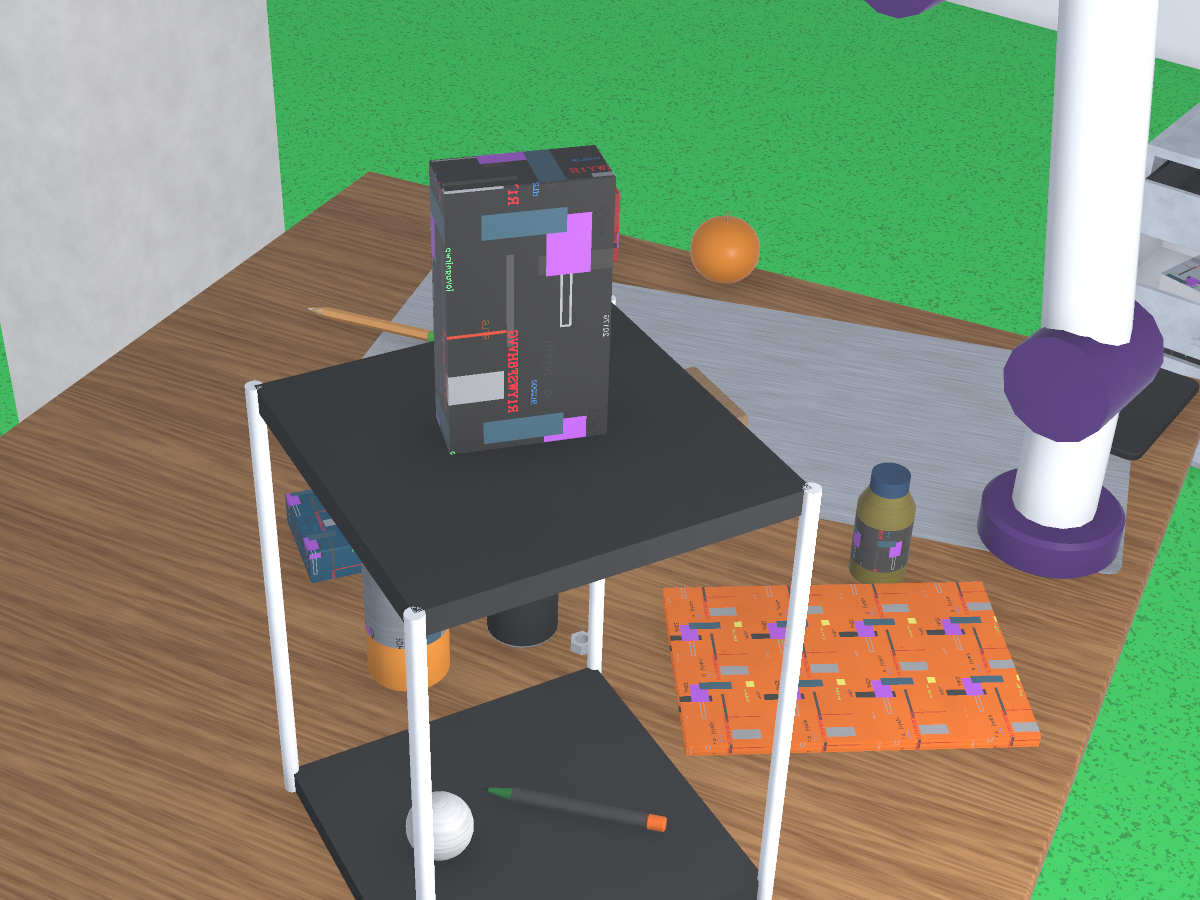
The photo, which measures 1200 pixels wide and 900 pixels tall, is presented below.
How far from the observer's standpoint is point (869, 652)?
1.310 meters

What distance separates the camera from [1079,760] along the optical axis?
125.0cm

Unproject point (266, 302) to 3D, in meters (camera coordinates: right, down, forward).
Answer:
(-0.325, -0.144, 1.727)

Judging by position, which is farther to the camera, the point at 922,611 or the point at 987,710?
the point at 922,611

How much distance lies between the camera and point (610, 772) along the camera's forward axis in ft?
3.913

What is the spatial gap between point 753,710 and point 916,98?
3393 millimetres

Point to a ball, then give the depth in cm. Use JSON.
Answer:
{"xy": [447, 825], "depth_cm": 110.0}

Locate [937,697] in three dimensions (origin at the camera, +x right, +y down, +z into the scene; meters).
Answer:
(0.242, 0.177, 1.271)

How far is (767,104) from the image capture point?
171.27 inches

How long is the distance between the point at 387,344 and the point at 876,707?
0.632 meters

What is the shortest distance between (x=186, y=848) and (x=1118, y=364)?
74.1cm

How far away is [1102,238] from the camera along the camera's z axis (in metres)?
1.265

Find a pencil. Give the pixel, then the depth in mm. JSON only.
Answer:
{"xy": [375, 323], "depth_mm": 1680}

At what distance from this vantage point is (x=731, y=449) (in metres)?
0.975

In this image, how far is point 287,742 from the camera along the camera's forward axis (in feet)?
3.825

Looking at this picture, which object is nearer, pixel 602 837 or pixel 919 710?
pixel 602 837

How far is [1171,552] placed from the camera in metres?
2.905

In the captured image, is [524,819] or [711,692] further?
[711,692]

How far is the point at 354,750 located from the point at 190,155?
1874 mm
